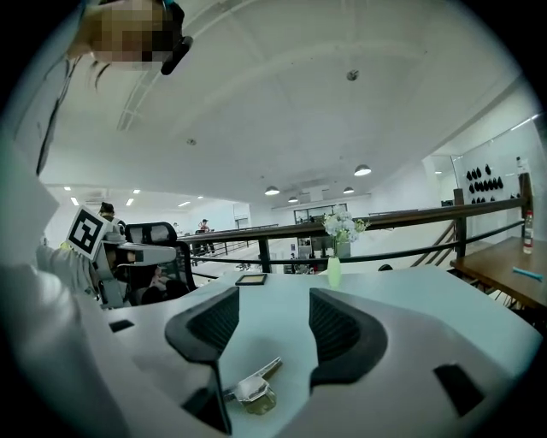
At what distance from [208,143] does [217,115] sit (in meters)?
0.793

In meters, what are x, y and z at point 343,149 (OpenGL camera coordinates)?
(2.234, 2.348, -3.476)

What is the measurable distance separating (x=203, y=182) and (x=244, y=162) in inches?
54.98

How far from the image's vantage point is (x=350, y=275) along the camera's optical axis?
52.9 cm

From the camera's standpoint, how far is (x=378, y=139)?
277.1 cm

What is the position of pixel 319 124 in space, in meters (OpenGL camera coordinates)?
(1.140, 2.433, -2.623)

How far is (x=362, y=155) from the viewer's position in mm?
3554

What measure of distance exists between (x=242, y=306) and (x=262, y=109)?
3150 mm

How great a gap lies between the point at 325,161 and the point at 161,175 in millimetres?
4911

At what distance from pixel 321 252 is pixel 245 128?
6838 millimetres

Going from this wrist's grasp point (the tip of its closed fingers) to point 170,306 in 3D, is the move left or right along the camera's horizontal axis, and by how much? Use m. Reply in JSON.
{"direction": "left", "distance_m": 0.419}

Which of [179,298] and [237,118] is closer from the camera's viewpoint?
[179,298]

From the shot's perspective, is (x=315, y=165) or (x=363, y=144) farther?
(x=315, y=165)

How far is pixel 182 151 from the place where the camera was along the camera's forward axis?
2.431 m

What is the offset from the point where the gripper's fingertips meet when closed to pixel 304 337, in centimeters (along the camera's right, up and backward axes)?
(8.5, -22.9, -14.3)

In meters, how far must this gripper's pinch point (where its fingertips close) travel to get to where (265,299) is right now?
0.431

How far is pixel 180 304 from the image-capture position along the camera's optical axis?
0.415 metres

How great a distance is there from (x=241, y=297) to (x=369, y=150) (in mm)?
5017

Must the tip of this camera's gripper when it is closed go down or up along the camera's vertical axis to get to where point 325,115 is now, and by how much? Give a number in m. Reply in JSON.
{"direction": "up", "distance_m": 2.526}

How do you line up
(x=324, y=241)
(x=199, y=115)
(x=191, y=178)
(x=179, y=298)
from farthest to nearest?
(x=324, y=241) > (x=191, y=178) > (x=199, y=115) > (x=179, y=298)

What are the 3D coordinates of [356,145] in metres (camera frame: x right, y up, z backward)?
(2.562, 2.385, -3.173)

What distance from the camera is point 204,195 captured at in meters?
3.334

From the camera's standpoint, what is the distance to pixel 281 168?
455.3 centimetres

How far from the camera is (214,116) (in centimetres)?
202.6

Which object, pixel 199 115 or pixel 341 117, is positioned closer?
pixel 199 115

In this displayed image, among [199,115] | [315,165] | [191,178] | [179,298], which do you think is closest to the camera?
[179,298]

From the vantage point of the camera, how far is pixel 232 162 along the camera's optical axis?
3595 millimetres
